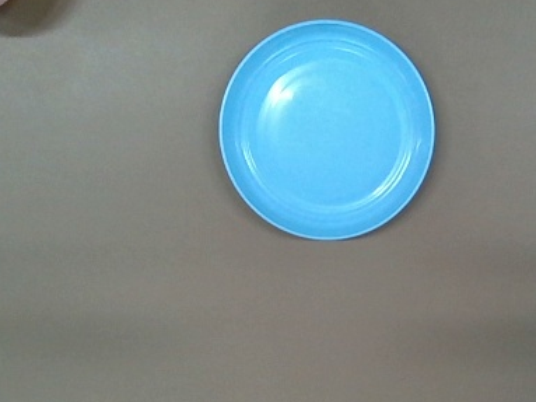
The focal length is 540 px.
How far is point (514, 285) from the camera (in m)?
0.550
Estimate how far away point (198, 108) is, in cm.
51.7
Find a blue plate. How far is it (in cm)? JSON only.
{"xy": [328, 130], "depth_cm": 51.3}
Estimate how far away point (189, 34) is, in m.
0.502
